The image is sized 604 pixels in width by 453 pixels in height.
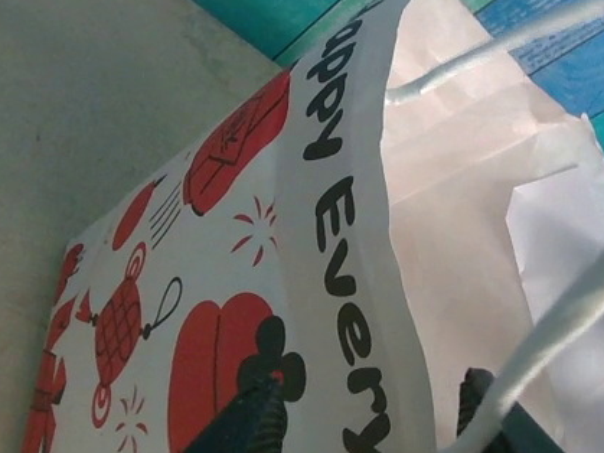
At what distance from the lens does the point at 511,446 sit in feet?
0.214

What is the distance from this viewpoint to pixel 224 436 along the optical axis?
0.072 m

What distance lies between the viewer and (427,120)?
220 millimetres

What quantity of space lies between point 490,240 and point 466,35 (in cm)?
10.1

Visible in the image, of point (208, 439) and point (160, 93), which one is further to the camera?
point (160, 93)

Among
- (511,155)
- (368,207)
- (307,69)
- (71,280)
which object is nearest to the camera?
(368,207)

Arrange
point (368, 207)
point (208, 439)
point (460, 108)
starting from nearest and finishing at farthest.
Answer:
point (208, 439), point (368, 207), point (460, 108)

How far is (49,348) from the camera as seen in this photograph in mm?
270

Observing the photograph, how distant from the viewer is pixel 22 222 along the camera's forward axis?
0.330 m

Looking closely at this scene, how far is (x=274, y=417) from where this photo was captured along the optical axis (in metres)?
0.091

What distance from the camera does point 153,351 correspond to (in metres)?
0.189

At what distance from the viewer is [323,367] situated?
127 mm

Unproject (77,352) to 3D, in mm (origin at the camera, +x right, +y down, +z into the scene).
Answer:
(-89, 50, 237)

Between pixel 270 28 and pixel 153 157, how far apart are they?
0.199 m

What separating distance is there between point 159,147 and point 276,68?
170 millimetres

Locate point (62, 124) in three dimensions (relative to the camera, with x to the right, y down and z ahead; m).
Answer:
(-0.149, -0.064, 0.368)

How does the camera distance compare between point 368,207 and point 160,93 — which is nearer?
point 368,207

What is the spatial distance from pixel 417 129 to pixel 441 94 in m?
0.020

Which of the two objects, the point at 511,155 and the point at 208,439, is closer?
the point at 208,439

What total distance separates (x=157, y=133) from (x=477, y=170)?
0.823 feet

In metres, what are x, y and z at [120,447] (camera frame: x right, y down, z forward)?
(-0.058, 0.071, 0.190)

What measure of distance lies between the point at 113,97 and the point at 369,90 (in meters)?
0.301

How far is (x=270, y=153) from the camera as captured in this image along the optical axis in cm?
16.9
